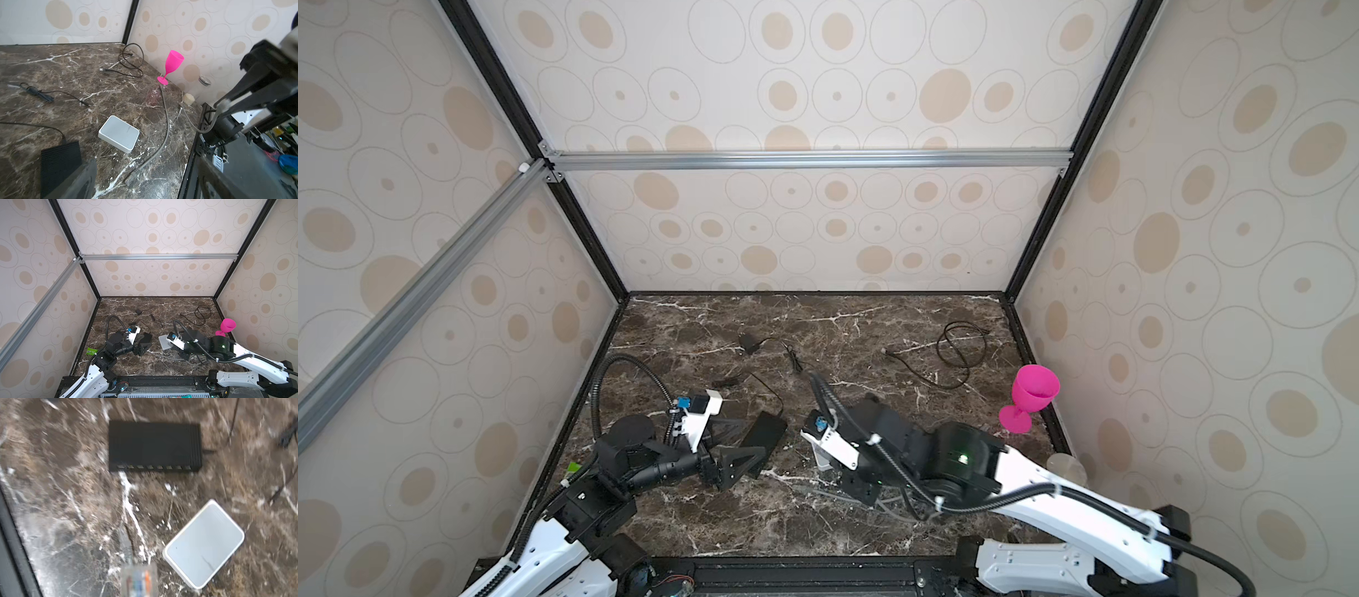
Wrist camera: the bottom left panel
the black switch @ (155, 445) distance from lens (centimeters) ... 35.1
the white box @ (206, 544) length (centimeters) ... 10.8
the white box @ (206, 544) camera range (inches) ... 13.0
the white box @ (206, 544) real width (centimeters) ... 7.1
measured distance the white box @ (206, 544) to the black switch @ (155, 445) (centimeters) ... 15.1
